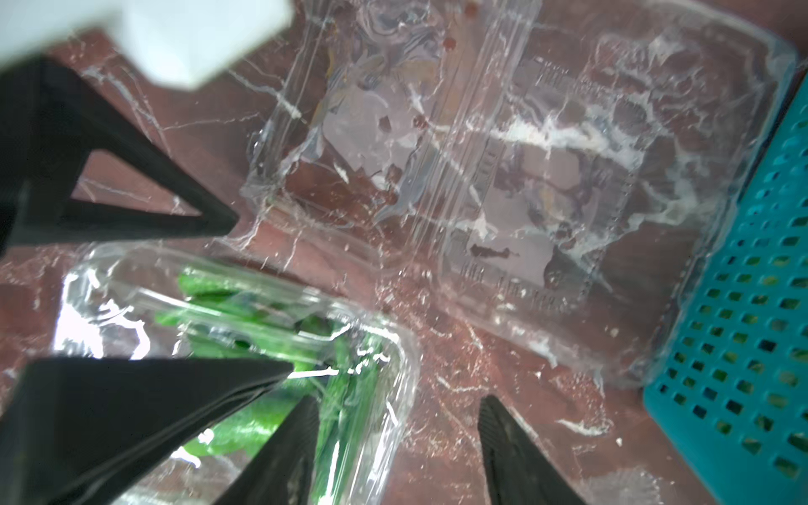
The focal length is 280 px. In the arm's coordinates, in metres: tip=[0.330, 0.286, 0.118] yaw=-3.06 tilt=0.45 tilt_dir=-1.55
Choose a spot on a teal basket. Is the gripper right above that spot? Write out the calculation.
Teal basket: at (728, 393)
Spot straight below the gripper: (394, 322)
Gap right in the picture ≈ 0.175 m
Gap up in the picture ≈ -0.019 m
Picture right, in the arm's axes = (cos(yaw), sin(yaw)) = (cos(-3.06), sin(-3.06)) = (-0.997, -0.082)
Picture up, in the arm's axes = (-sin(yaw), cos(yaw)) = (0.082, -0.997)
Move = gap right · picture right + gap up · picture up = 0.175 · (-0.997, -0.082) + (-0.019) · (0.082, -0.997) = (-0.176, 0.005) m
New position = tip + move = (0.330, 0.286) + (-0.176, 0.005) = (0.154, 0.291) m
Length of the move = √((-0.176)² + 0.005²) = 0.176 m
Lined up (within 0.02 m)? 0.176 ≥ 0.02, so no
